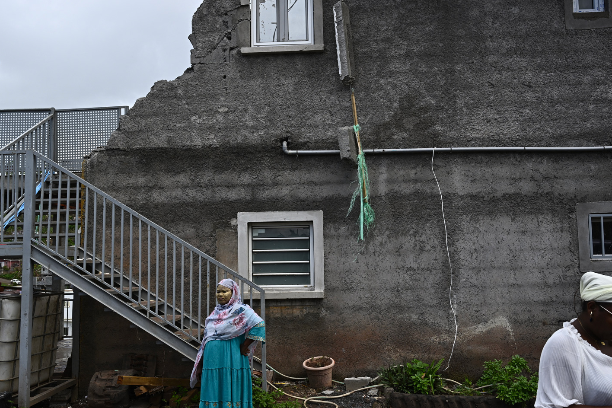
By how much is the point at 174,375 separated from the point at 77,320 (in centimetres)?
156

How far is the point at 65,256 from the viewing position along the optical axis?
5.83 metres

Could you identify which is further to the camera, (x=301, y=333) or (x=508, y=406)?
(x=301, y=333)

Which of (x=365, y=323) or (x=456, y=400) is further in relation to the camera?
(x=365, y=323)

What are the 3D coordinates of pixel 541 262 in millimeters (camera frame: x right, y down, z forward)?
(3212, 794, 6813)

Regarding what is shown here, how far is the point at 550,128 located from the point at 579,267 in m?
1.96

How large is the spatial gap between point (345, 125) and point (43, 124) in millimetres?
4566

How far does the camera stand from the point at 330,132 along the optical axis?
7072 millimetres

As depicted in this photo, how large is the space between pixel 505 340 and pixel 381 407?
2.11 meters

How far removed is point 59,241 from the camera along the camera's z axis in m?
6.49

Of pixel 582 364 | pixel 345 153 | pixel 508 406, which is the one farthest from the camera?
pixel 345 153

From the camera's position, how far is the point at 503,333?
672 centimetres

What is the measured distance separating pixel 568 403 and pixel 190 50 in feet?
21.7

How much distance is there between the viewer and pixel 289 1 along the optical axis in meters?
7.46

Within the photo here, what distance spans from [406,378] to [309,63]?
4472mm

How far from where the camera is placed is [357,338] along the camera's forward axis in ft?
22.1

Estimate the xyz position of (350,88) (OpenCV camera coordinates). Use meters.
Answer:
(0.64, -1.65, 7.16)

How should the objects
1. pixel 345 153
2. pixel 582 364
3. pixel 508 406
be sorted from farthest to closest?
1. pixel 345 153
2. pixel 508 406
3. pixel 582 364

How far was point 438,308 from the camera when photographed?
266 inches

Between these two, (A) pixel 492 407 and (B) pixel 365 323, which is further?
(B) pixel 365 323

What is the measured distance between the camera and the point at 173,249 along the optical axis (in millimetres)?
6101

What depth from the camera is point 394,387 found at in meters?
6.04

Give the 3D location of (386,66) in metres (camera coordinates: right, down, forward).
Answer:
(1.15, -1.97, 7.21)
